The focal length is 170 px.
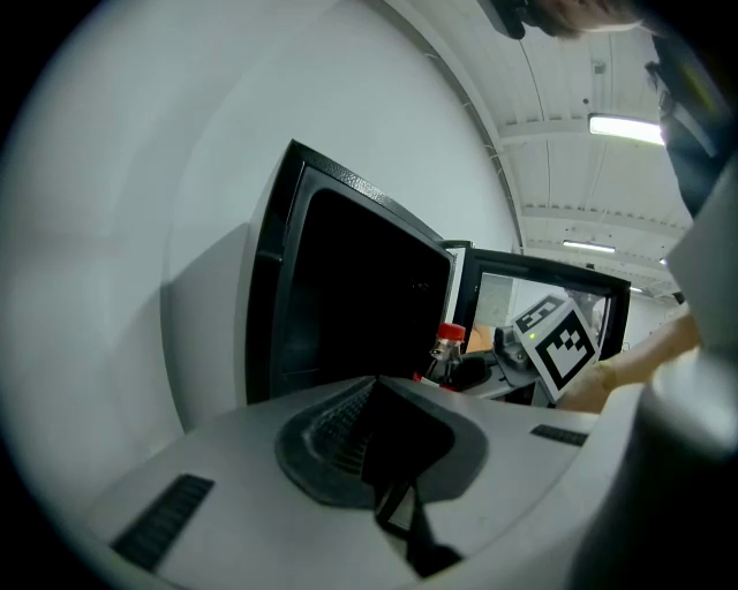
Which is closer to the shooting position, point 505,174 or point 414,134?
point 414,134

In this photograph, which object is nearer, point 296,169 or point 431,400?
point 431,400

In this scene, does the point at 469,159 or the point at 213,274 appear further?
the point at 469,159

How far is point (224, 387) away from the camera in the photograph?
0.378 m

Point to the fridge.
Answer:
[347,294]

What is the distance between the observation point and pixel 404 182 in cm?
71.5

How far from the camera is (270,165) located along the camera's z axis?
1.244ft

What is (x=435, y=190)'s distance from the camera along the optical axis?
0.880m

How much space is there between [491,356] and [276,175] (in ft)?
0.993

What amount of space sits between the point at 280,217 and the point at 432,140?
1.182 meters

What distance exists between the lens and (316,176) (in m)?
0.145

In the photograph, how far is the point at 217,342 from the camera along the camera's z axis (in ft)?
1.198

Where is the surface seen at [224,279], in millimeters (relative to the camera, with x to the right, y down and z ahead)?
(-376, -36, 364)

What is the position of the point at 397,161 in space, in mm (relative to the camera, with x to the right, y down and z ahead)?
(113, -591, 667)

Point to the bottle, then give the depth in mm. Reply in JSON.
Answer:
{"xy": [446, 352], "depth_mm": 171}

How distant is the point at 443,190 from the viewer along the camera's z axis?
0.938 m

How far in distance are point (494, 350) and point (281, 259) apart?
0.848ft

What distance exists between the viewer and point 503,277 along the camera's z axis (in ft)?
1.055

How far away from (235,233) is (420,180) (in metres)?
0.846
